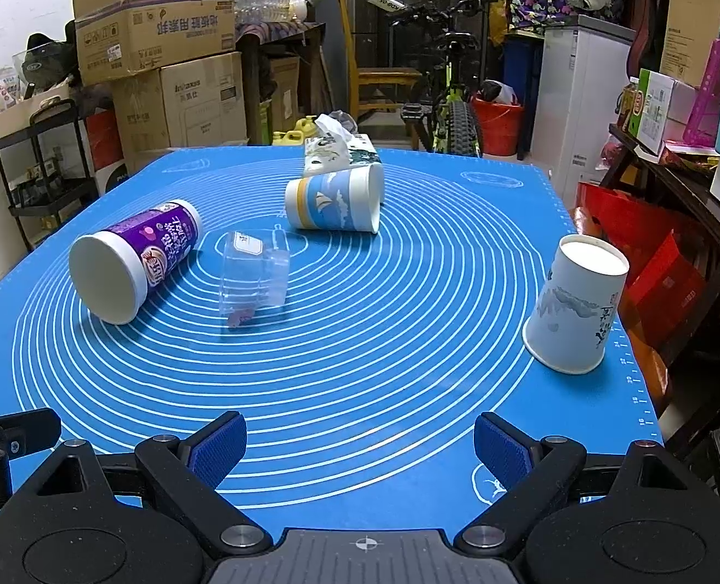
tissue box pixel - (x=337, y=149)
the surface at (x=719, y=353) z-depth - 0.562 meters.
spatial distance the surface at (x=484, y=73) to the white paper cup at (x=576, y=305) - 2.559 meters.
